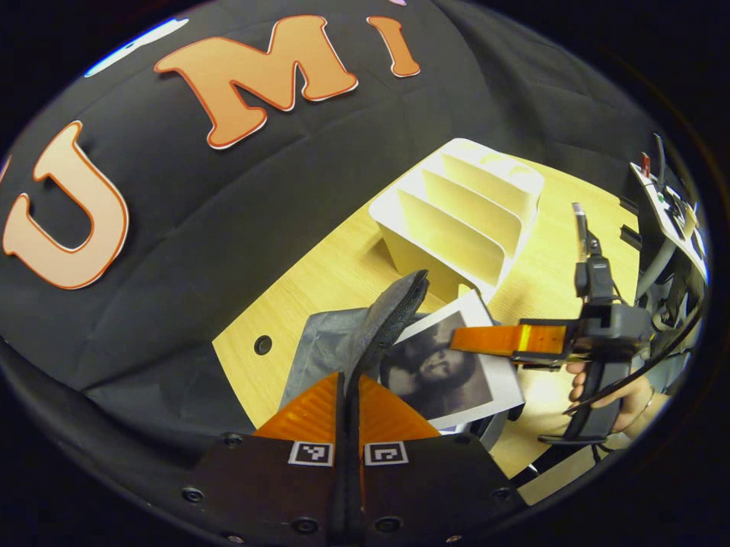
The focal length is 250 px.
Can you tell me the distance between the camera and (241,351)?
1.796 feet

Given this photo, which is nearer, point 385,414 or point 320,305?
point 385,414

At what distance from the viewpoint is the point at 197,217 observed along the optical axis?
0.37 meters

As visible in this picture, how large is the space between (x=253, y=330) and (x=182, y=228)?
353 millimetres

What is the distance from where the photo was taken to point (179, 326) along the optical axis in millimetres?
469

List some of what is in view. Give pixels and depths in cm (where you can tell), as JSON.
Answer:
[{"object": "dark portrait cover", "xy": [444, 365]}, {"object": "grey fabric schoolbag", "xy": [331, 349], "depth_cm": 44.5}]

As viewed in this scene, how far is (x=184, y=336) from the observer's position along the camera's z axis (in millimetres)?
495

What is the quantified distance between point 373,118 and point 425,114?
0.831 feet

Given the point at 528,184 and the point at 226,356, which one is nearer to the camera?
the point at 528,184

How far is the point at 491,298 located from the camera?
440mm

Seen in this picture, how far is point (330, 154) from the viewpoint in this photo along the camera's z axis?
52.1 centimetres

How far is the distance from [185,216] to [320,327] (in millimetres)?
377

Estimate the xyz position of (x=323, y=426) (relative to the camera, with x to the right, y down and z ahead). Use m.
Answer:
(-0.016, 0.074, 0.083)

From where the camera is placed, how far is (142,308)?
362mm

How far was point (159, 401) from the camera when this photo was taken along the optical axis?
0.45 m

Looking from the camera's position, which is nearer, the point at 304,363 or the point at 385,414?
the point at 385,414

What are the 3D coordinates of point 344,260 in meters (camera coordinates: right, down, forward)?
(-0.054, -0.037, 0.633)

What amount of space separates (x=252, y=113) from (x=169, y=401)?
0.93 metres
